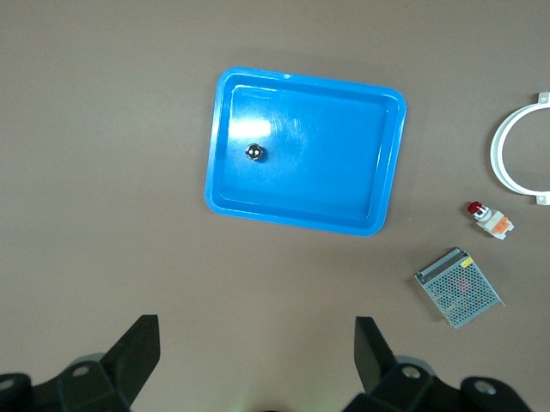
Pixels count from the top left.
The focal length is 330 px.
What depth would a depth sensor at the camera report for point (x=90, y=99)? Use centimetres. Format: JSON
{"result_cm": 62.4}
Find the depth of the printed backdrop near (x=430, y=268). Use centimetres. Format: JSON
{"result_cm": null}
